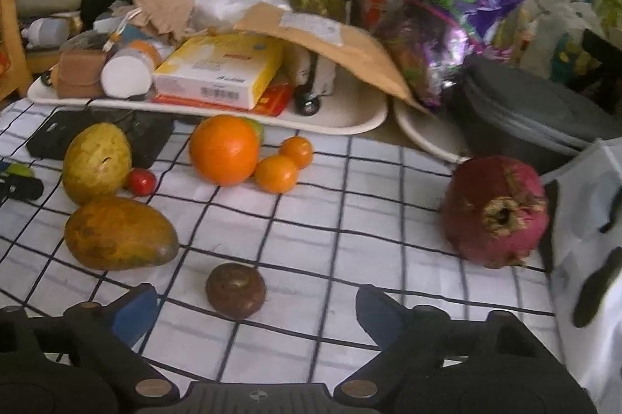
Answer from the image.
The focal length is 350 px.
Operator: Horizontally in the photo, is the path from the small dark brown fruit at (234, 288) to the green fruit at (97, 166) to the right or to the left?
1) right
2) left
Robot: 2)
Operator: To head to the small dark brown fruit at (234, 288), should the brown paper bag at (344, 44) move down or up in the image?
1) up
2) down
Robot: 2)
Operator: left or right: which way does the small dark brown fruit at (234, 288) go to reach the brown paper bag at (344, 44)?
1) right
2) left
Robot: 1)
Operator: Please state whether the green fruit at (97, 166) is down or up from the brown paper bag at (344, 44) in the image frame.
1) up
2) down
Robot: 2)
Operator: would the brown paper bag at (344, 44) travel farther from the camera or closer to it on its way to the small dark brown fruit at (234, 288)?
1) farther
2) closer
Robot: 2)
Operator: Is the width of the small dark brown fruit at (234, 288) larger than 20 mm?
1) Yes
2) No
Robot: 1)
